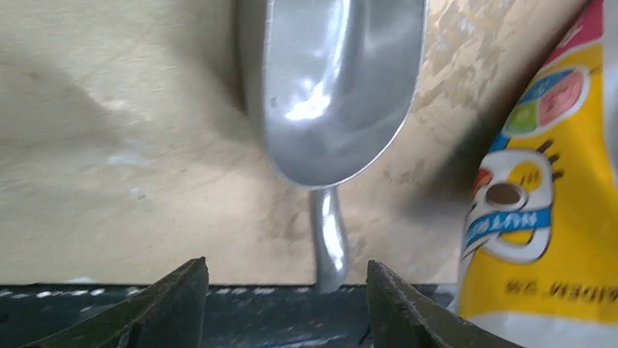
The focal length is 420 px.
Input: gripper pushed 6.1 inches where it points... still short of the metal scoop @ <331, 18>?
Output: no
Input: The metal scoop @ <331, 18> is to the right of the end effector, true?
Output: yes
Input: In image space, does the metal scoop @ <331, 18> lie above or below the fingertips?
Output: above
